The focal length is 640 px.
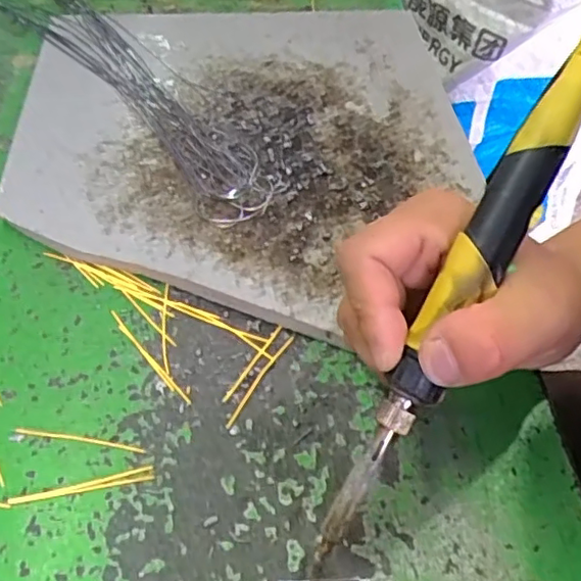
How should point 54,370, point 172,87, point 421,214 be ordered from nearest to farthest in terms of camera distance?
point 421,214 → point 54,370 → point 172,87

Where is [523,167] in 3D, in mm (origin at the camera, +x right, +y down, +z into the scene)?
(77, -41, 211)

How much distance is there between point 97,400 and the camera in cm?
26.6

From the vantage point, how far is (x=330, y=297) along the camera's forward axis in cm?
29.0

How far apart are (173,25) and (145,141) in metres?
0.133

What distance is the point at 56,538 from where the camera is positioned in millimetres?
230

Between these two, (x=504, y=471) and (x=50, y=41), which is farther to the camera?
(x=50, y=41)

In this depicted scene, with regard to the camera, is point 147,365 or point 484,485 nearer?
point 484,485

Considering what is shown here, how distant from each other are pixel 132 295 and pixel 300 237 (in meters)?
0.086

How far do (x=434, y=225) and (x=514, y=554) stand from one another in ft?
0.400

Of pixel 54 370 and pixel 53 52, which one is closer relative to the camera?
pixel 54 370

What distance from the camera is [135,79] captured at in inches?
15.73

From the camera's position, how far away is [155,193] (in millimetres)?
333

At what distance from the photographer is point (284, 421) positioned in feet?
0.866

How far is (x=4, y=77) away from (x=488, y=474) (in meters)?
0.386

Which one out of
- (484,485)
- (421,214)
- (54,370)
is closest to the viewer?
(421,214)

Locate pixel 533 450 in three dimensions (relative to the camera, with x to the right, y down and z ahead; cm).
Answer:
(9.7, 6.4, 25.8)

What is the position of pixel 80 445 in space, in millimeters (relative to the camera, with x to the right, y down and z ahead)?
(-84, 62, 253)

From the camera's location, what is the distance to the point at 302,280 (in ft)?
0.972

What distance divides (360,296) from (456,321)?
3.2 cm

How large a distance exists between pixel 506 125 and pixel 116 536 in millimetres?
603

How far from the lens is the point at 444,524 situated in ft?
0.782

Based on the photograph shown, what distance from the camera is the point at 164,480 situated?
0.804ft
